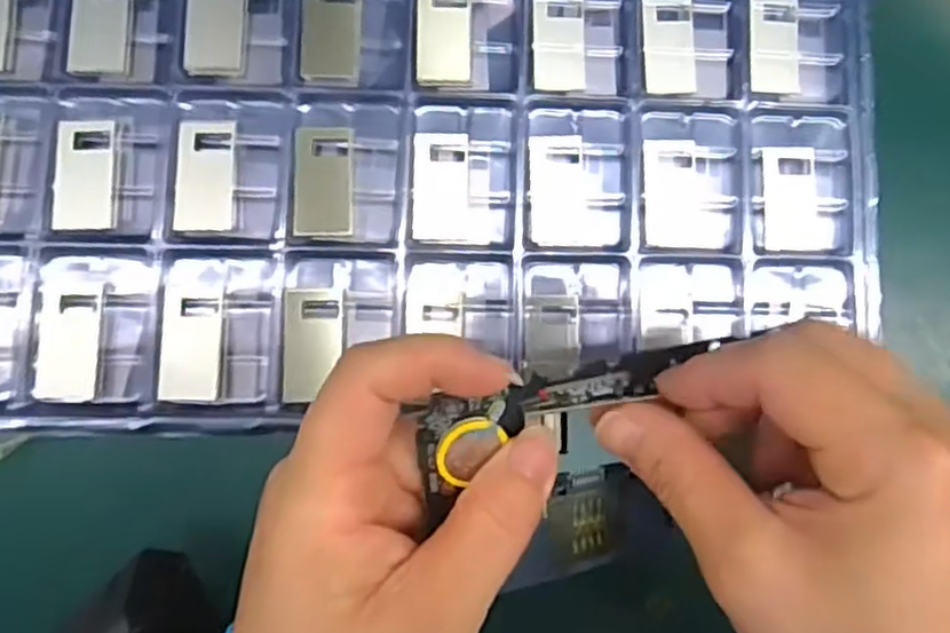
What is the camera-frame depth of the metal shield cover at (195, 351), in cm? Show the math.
Edges: (186, 291), (181, 403)
Physical span parallel to the image plane ~ 4.4 cm
Apparent span = sqrt((186 - 181)**2 + (403 - 291)**2) = 112 px
Focal length ~ 770 px
Distance from the camera = focal length * physical span / apparent span = 770 * 4.4 / 112 = 30.3 cm
